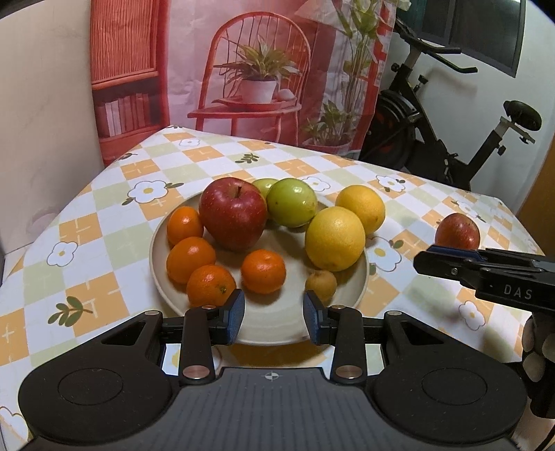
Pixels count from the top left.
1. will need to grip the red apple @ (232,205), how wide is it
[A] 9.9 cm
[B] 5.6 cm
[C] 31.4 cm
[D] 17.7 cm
B
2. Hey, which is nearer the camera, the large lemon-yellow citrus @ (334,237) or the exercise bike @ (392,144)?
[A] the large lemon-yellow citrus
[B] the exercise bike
A
